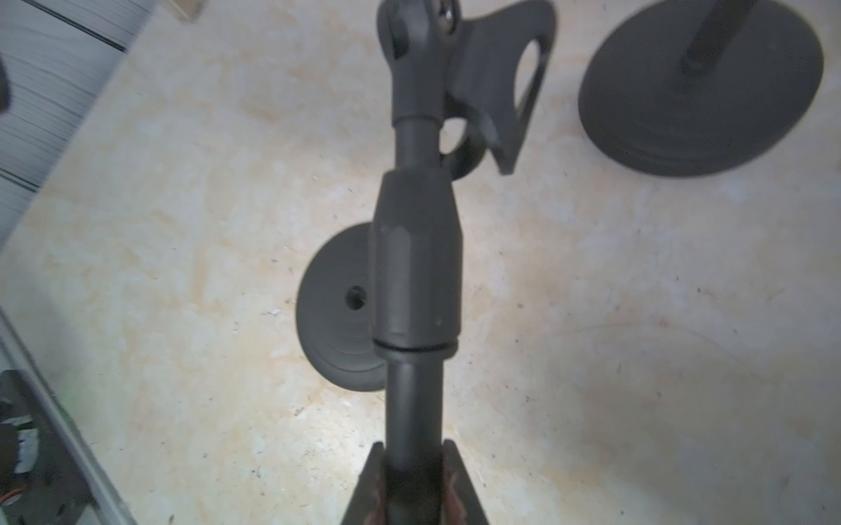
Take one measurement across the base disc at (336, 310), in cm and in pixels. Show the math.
True size ≈ 10.0 cm
Edge pixels: (329, 240), (345, 388)
Size in pixels = √((345 - 329)² + (388 - 240)²) = 149 px
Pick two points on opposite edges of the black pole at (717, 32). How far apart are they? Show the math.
True size ≈ 1.7 cm
Edge pixels: (703, 23), (730, 41)
Size in pixels = √((730 - 703)² + (41 - 23)²) = 32 px
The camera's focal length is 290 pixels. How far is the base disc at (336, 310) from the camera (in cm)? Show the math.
Depth = focal length · true size / size in pixels = 290 · 10.0 / 149 = 19.5 cm
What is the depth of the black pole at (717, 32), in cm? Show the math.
Depth = focal length · true size / size in pixels = 290 · 1.7 / 32 = 15.4 cm
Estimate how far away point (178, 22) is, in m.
0.399
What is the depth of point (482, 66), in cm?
8.3
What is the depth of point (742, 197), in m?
0.162
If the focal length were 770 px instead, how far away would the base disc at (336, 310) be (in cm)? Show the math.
Depth = focal length · true size / size in pixels = 770 · 10.0 / 149 = 51.7 cm
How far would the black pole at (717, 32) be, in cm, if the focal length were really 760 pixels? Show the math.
Depth = focal length · true size / size in pixels = 760 · 1.7 / 32 = 40.4 cm
